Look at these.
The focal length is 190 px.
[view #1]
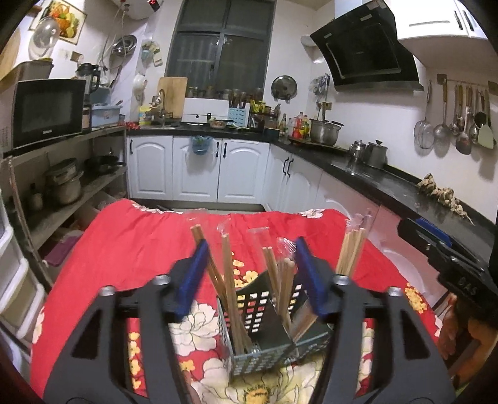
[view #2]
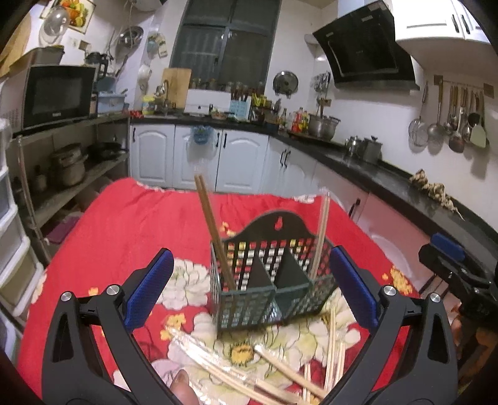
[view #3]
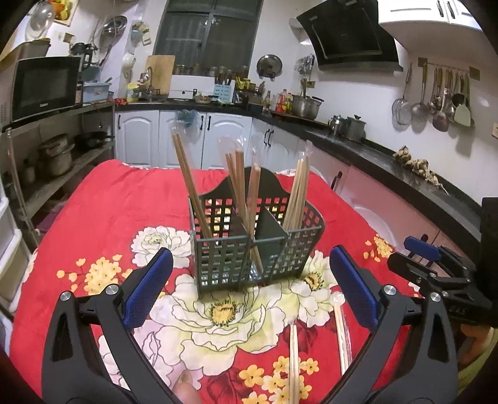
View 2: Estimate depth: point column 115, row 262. Estimated at 276 mm.
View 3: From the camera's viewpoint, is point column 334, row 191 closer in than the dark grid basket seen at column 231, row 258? No.
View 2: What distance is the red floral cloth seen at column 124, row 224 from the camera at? Estimated at 373 mm.
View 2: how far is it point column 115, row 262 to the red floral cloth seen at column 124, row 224 Approximately 121 mm.
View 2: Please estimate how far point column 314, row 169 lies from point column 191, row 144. My estimate is 1069 mm.
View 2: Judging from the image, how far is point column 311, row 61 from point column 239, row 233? Around 2461 mm.
